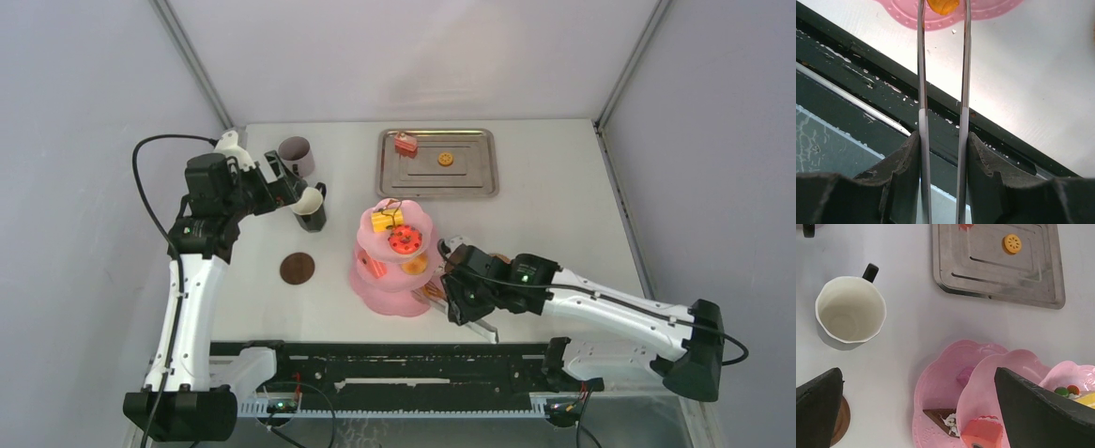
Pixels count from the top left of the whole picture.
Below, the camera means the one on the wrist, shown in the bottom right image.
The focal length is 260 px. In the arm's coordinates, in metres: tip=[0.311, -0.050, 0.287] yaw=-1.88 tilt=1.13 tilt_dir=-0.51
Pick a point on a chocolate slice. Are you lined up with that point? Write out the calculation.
Chocolate slice: at (943, 419)
Where the gripper would land if it went straight down: (851, 388)
Error right in the image ≈ 0.141 m
Error up in the image ≈ -0.048 m
Image right, in the arm's axes = (cos(yaw), sin(yaw)) = (cos(-1.88), sin(-1.88)) = (-0.304, -0.953)
Image up, in the arm's axes = (-sin(yaw), cos(yaw)) = (0.953, -0.304)
Move = error right × image right + error up × image up = 0.141 × (-0.304, -0.953) + (-0.048) × (0.953, -0.304) = (-0.089, -0.120) m
Target = tip + move = (0.311, -0.050) + (-0.089, -0.120) = (0.222, -0.170) m
Distance to move = √((-0.089)² + (-0.120)²) = 0.149 m
Lined up (within 0.02 m)? 0.149 ≥ 0.02, so no
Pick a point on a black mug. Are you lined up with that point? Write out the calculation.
Black mug: at (848, 311)
Where the gripper would land if it went straight down: (851, 388)
Error right in the image ≈ -0.014 m
Error up in the image ≈ 0.116 m
Image right, in the arm's axes = (cos(yaw), sin(yaw)) = (cos(-1.88), sin(-1.88)) = (-0.304, -0.953)
Image up, in the arm's axes = (-sin(yaw), cos(yaw)) = (0.953, -0.304)
Move = error right × image right + error up × image up = -0.014 × (-0.304, -0.953) + 0.116 × (0.953, -0.304) = (0.115, -0.022) m
Target = tip + move = (0.311, -0.050) + (0.115, -0.022) = (0.426, -0.072) m
Distance to move = √(0.115² + (-0.022)²) = 0.117 m
Lined up (within 0.02 m)? 0.117 ≥ 0.02, so no
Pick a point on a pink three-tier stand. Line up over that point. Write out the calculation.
Pink three-tier stand: at (934, 392)
Where the gripper would land if it went straight down: (851, 388)
Error right in the image ≈ 0.137 m
Error up in the image ≈ -0.005 m
Image right, in the arm's axes = (cos(yaw), sin(yaw)) = (cos(-1.88), sin(-1.88)) = (-0.304, -0.953)
Image up, in the arm's axes = (-sin(yaw), cos(yaw)) = (0.953, -0.304)
Move = error right × image right + error up × image up = 0.137 × (-0.304, -0.953) + (-0.005) × (0.953, -0.304) = (-0.046, -0.129) m
Target = tip + move = (0.311, -0.050) + (-0.046, -0.129) = (0.265, -0.179) m
Distance to move = √((-0.046)² + (-0.129)²) = 0.137 m
Lined up before the move (within 0.02 m)? 0.137 ≥ 0.02, so no
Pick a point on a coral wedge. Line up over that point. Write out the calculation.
Coral wedge: at (981, 441)
Where the gripper would land if it went straight down: (851, 388)
Error right in the image ≈ 0.140 m
Error up in the image ≈ -0.067 m
Image right, in the arm's axes = (cos(yaw), sin(yaw)) = (cos(-1.88), sin(-1.88)) = (-0.304, -0.953)
Image up, in the arm's axes = (-sin(yaw), cos(yaw)) = (0.953, -0.304)
Move = error right × image right + error up × image up = 0.140 × (-0.304, -0.953) + (-0.067) × (0.953, -0.304) = (-0.106, -0.113) m
Target = tip + move = (0.311, -0.050) + (-0.106, -0.113) = (0.205, -0.163) m
Distance to move = √((-0.106)² + (-0.113)²) = 0.155 m
Lined up before the move (within 0.02 m)? 0.155 ≥ 0.02, so no
